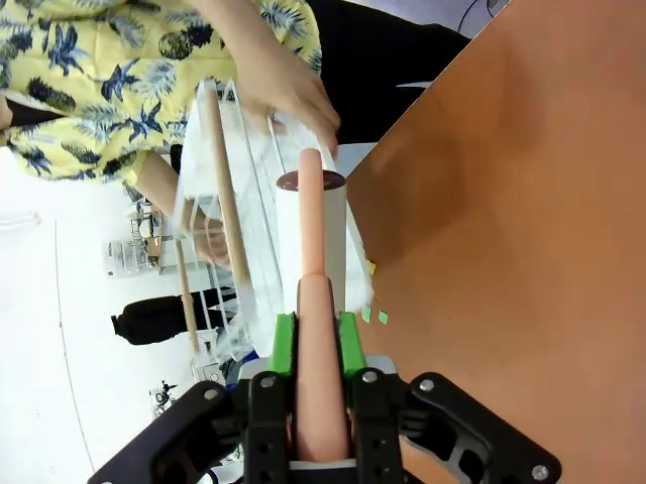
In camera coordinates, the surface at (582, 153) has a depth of 11.2 inches.
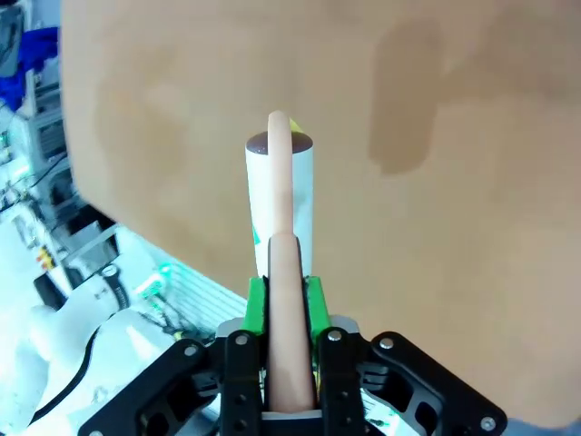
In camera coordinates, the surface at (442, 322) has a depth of 13.6 inches.
